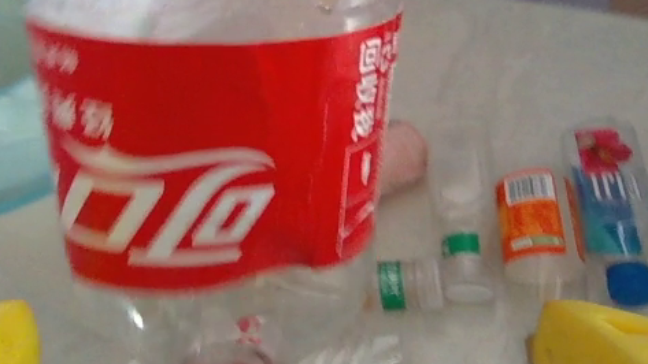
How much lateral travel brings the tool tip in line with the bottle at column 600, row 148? right 26.6 centimeters
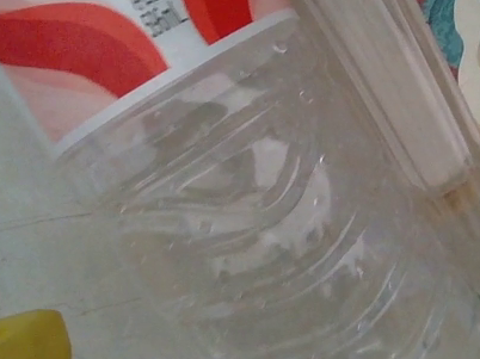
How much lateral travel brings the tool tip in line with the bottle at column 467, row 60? right 3.5 centimeters
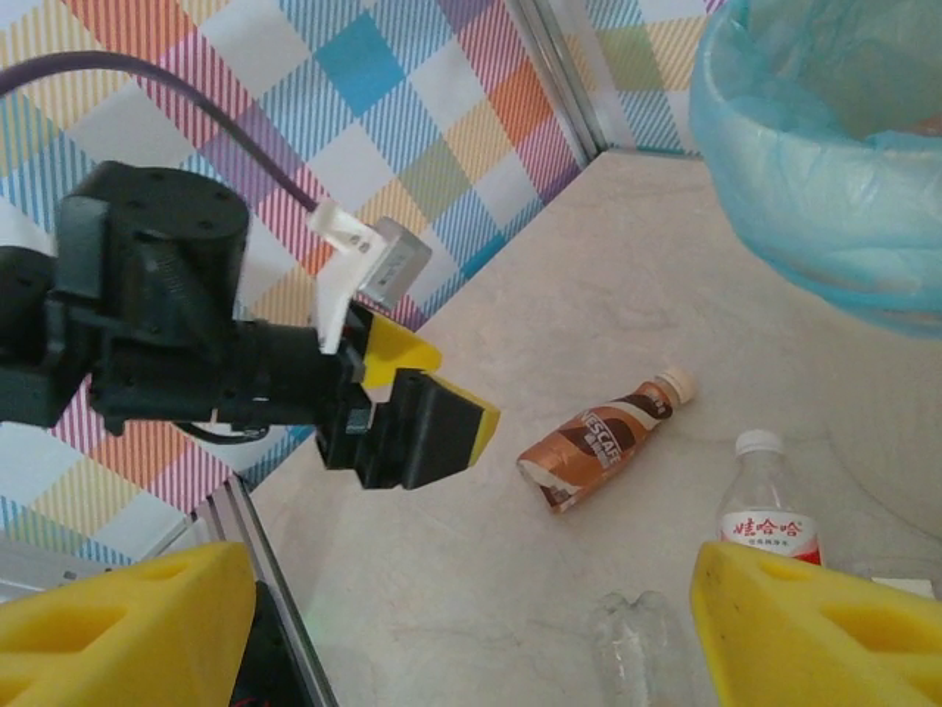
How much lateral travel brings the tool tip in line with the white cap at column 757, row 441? right 20.3 centimeters
